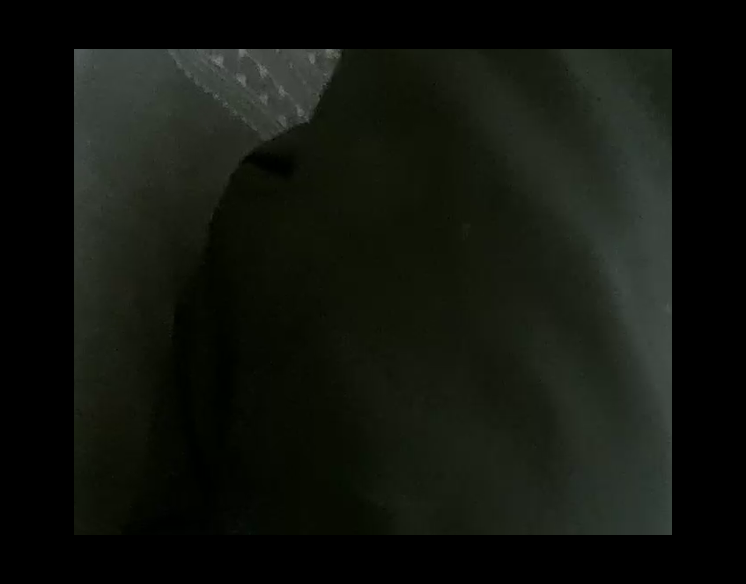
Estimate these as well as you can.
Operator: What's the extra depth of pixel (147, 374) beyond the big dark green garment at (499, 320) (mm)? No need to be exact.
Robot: 35 mm, approximately.
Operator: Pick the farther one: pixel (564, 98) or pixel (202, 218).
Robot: pixel (202, 218)
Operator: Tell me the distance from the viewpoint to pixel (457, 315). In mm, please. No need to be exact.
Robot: Depth: 63 mm.
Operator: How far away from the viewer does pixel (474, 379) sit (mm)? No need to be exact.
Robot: Depth: 60 mm.
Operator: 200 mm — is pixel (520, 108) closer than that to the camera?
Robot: Yes
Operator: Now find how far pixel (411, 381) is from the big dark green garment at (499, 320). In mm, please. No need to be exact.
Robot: Around 12 mm.
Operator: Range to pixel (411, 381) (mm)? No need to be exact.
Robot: 62 mm.
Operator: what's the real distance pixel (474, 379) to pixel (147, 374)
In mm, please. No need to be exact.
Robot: roughly 65 mm
